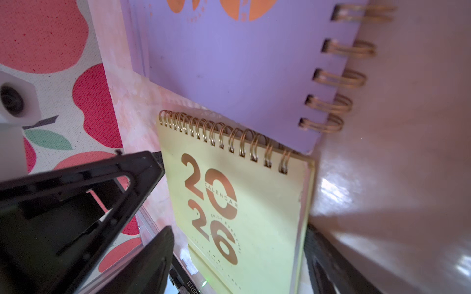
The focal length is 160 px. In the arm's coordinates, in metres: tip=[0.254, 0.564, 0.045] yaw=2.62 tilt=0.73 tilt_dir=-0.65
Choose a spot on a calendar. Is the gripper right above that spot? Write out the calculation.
Calendar: at (242, 203)
Spot straight below the gripper: (253, 220)
Gap right in the image ≈ -0.009 m
Gap up in the image ≈ 0.008 m
Image right, in the arm's axes = (cos(yaw), sin(yaw)) = (cos(2.62), sin(2.62)) = (-0.867, 0.498)
Image up, in the arm's axes = (-sin(yaw), cos(yaw)) = (-0.498, -0.867)
Move = gap right × image right + gap up × image up = -0.009 × (-0.867, 0.498) + 0.008 × (-0.498, -0.867) = (0.004, -0.011) m
New position = tip + move = (0.254, 0.564) + (0.004, -0.011) = (0.258, 0.553) m
Length of the move = √(0.004² + (-0.011)²) = 0.012 m
Lined up (within 0.02 m)? 0.012 < 0.02, so yes
